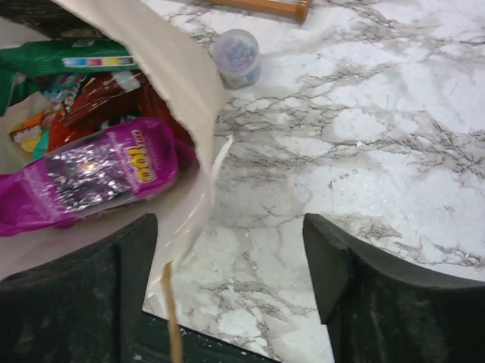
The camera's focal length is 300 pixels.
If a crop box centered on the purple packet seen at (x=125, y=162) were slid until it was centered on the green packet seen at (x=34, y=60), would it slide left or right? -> left
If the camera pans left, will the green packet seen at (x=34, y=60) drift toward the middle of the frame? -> yes
